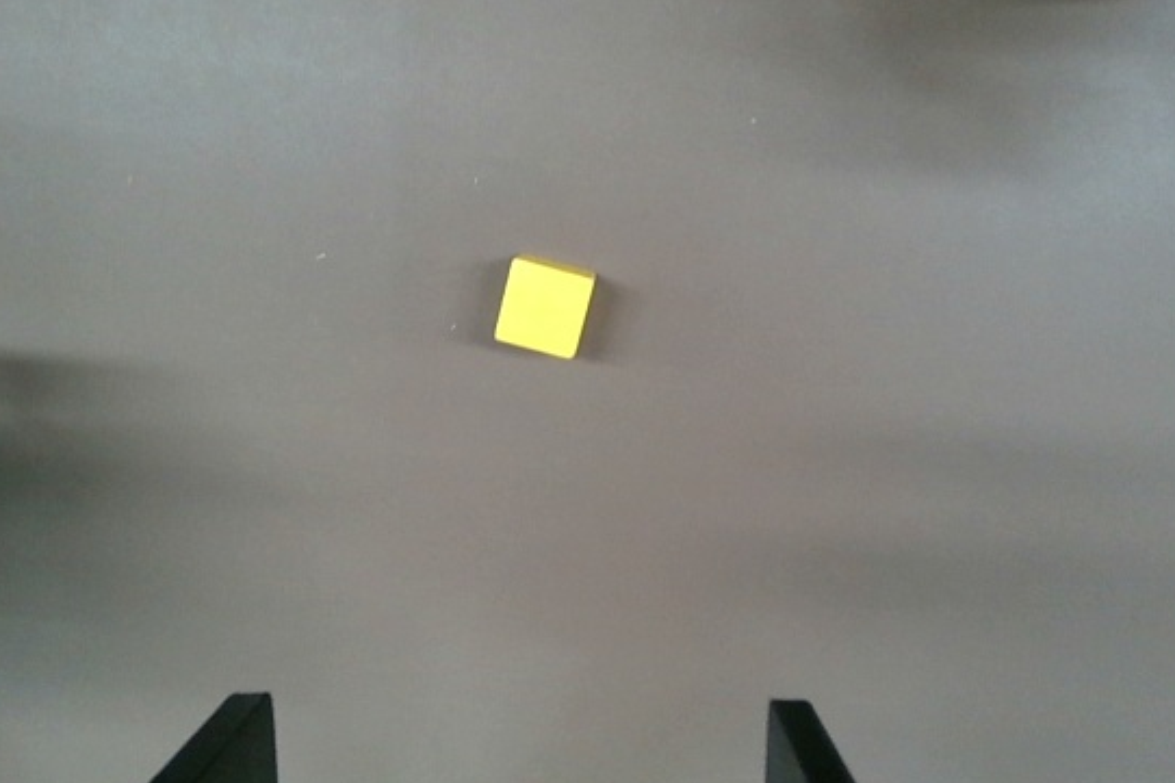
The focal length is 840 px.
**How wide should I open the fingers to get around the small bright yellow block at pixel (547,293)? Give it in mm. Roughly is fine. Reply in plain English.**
Width-wise, the small bright yellow block at pixel (547,293) comes in at 50 millimeters.

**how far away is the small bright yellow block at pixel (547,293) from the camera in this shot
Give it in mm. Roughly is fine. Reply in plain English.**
The distance between the lens and the small bright yellow block at pixel (547,293) is 494 millimeters.

